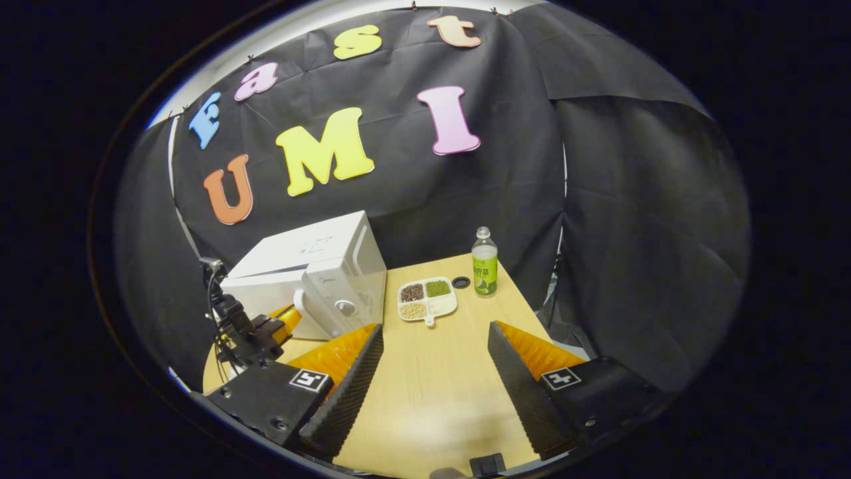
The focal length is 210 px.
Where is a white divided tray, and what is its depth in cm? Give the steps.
Location: (439, 305)
Endpoints: (397, 308), (456, 297)
Apparent span = sqrt((456 - 397)^2 + (308 - 297)^2) = 60 px
True span: about 16.1 cm
Distance from the camera = focal length * true span / apparent span = 210 * 16.1 / 60 = 56.4 cm
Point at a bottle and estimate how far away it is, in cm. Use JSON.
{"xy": [483, 247], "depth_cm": 45.5}
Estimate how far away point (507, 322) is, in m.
0.433
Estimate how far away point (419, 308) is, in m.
0.531
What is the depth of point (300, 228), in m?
0.630
